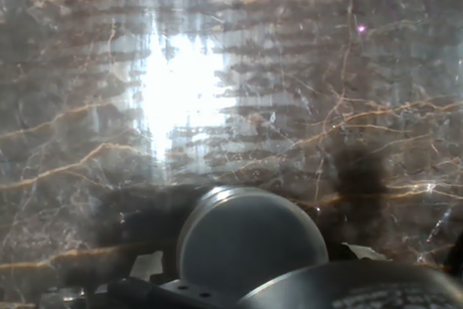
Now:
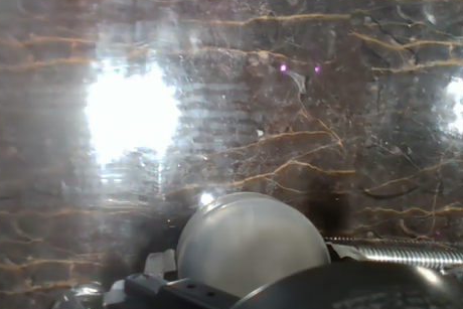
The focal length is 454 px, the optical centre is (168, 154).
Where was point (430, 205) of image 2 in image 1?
out of view
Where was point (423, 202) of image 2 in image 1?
out of view
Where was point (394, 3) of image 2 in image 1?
out of view
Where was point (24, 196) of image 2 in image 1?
[278, 180]
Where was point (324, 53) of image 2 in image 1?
out of view
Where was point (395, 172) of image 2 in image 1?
out of view
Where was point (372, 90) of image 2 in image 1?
out of view
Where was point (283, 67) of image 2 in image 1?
out of view
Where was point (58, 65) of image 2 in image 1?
out of view
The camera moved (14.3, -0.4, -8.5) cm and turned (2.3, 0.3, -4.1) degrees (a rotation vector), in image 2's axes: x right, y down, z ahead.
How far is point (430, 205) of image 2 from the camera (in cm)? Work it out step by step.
Same point in image 1: out of view, so can't triangulate
Depth by eye ≈ 31.0 cm
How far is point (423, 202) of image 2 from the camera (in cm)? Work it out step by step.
Same point in image 1: out of view, so can't triangulate
Depth by eye ≈ 30.9 cm
